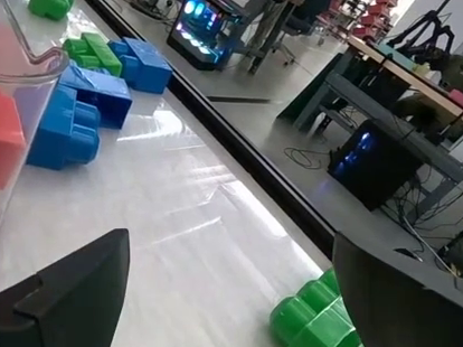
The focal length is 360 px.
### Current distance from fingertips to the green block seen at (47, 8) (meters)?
I estimate 0.445 meters.

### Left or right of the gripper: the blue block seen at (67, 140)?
Left!

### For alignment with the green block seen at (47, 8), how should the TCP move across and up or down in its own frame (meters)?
Go 0.196 meters to the left and 0.103 meters up.

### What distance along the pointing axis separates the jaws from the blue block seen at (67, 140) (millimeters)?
Looks like 142 millimeters.

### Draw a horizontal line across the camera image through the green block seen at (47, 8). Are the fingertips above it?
No.

